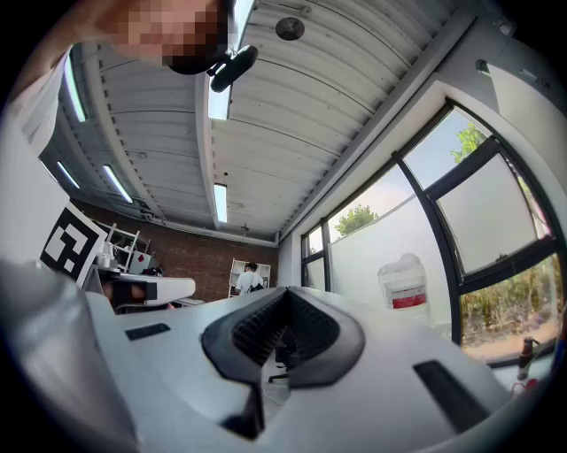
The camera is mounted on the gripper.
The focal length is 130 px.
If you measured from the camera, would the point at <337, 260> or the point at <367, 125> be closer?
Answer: point at <367, 125>
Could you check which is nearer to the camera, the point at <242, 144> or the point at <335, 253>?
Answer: point at <242, 144>
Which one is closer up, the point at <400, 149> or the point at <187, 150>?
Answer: point at <400, 149>
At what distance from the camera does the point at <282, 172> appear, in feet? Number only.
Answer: 6.4
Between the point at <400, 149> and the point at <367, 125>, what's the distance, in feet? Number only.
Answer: 1.6
